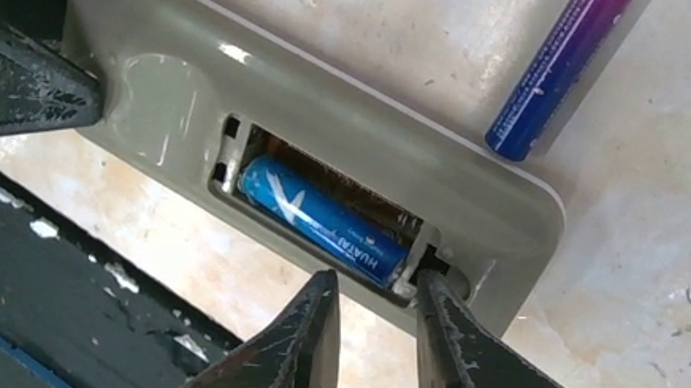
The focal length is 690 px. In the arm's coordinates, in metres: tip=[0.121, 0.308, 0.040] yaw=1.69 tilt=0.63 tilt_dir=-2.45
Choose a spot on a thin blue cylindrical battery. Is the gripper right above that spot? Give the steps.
Thin blue cylindrical battery: pixel (355, 243)
Going straight down, the gripper lands at: (388, 271)
Gap right in the picture ≈ -0.007 m
Gap up in the picture ≈ 0.006 m
Picture right, in the arm's axes = (cos(yaw), sin(yaw)) = (cos(1.69), sin(1.69)) = (-0.119, 0.993)
Picture up, in the arm's axes = (-sin(yaw), cos(yaw)) = (-0.993, -0.119)
Move = gap right · picture right + gap up · picture up = -0.007 · (-0.119, 0.993) + 0.006 · (-0.993, -0.119) = (-0.005, -0.008) m
Goal = tip + move = (0.121, 0.308) + (-0.005, -0.008) = (0.116, 0.300) m
Distance to move = √((-0.005)² + (-0.008)²) = 0.009 m
Lined up (within 0.02 m)? 0.009 < 0.02, so yes
